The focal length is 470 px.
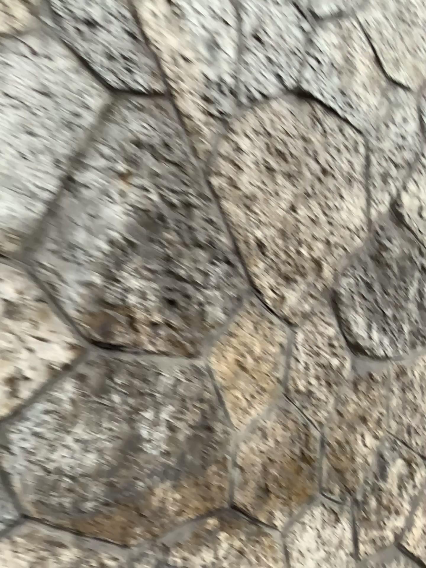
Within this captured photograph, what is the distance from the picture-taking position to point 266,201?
1266 mm

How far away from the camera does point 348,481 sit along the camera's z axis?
1375 mm

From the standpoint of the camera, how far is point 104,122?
106 centimetres

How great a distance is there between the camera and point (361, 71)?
4.71ft

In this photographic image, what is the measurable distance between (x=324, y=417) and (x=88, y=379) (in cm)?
68

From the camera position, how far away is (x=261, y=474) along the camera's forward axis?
1.23 meters

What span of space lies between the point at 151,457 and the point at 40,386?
0.31m

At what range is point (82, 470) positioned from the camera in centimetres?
103

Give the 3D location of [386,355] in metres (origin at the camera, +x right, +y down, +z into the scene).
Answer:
(0.53, 0.24, 1.45)

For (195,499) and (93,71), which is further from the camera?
(195,499)

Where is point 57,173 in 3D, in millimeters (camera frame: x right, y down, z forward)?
(-331, -225, 1019)

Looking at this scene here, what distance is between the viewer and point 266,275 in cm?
126

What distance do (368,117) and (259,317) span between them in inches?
28.2

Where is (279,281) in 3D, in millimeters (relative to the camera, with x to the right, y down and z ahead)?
(182, 11, 1281)

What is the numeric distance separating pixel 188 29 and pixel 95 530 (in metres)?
1.19

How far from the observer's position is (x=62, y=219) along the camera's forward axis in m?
1.02

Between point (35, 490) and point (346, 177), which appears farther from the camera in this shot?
point (346, 177)

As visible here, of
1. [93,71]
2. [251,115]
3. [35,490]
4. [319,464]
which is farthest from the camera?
[319,464]

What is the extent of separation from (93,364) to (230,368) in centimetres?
35

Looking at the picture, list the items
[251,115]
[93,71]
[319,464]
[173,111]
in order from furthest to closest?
[319,464] → [251,115] → [173,111] → [93,71]

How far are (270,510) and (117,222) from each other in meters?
0.84

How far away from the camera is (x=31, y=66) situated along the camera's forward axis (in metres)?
1.00

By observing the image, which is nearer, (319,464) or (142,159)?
(142,159)
